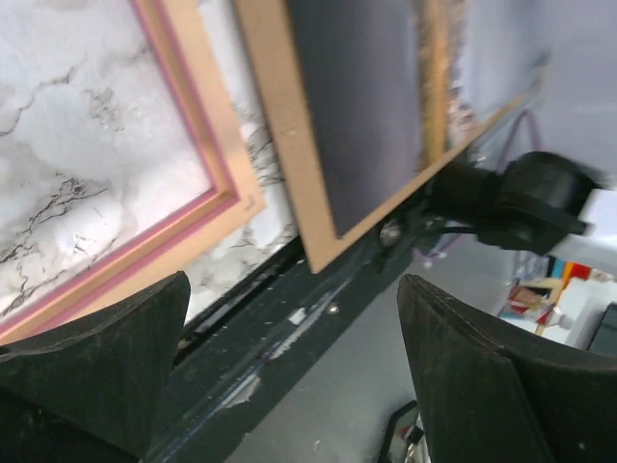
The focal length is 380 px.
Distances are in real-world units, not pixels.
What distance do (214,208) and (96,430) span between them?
0.510 ft

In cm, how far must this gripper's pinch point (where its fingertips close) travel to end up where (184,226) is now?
9.8

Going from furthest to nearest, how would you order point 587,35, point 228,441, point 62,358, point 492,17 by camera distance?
point 587,35, point 492,17, point 228,441, point 62,358

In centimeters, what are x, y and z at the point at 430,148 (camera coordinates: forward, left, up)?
(37.5, -11.9, 8.8)

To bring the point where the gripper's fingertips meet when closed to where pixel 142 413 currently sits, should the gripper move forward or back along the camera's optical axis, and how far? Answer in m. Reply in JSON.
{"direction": "back", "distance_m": 0.044}

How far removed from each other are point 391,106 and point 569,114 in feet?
1.356

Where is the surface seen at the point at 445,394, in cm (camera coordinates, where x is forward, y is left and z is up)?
(9.9, -3.5, -4.2)

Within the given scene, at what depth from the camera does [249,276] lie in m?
0.281

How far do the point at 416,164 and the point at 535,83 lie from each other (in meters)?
0.321

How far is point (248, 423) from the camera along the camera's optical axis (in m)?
0.333

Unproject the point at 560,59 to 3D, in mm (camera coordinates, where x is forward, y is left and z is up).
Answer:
(529, -353, 250)

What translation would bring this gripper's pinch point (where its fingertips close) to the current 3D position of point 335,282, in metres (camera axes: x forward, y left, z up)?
(0.209, -0.029, -0.025)

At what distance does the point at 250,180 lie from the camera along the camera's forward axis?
22.5 centimetres

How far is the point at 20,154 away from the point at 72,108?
29 mm

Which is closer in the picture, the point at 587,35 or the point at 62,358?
the point at 62,358

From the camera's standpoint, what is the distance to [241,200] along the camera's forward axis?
8.92 inches

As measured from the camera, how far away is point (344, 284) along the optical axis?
1.210ft

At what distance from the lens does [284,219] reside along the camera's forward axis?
11.24 inches

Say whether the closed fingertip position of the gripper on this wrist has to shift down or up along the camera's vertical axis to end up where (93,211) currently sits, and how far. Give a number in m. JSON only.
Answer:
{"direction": "up", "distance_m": 0.031}

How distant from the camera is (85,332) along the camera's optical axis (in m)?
0.086

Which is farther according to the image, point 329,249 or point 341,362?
point 341,362

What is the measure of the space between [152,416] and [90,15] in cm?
16.3

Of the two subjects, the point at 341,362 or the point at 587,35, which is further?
the point at 587,35

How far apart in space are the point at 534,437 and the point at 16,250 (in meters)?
0.204

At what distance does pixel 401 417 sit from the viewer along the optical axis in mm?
581

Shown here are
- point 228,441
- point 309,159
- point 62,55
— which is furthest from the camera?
point 228,441

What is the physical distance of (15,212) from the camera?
0.541 feet
